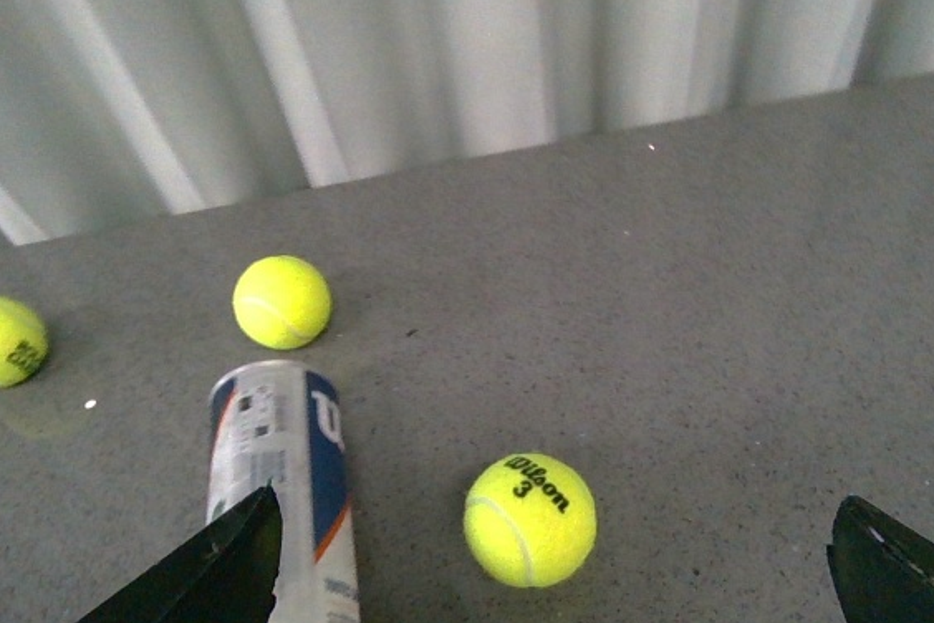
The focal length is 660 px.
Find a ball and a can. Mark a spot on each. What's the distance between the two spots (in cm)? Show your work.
Ball: pixel (529, 507), depth ≈ 31.0 cm
Can: pixel (275, 411), depth ≈ 35.4 cm
Offset in the image plane ≈ 14.0 cm
Depth offset = 35.4 - 31.0 = 4.4 cm
Total distance = √(offset in the image plane² + depth offset²) = √(14.0² + 4.4²) = 14.7 cm
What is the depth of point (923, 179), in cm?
53.7
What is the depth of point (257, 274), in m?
0.450
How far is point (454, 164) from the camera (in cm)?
63.2
